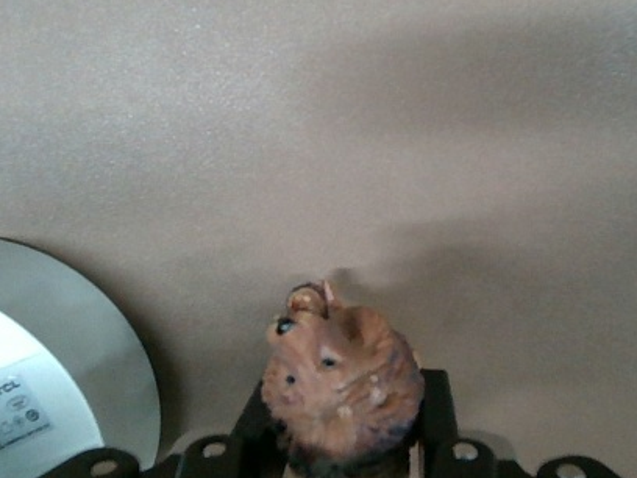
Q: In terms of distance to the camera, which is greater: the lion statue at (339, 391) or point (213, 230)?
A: point (213, 230)
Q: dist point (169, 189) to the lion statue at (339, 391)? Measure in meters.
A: 0.101
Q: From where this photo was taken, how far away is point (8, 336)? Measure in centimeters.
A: 17.5
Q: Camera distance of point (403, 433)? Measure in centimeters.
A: 12.4
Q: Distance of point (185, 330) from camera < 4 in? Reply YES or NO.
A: NO
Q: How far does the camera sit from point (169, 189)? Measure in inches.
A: 7.7
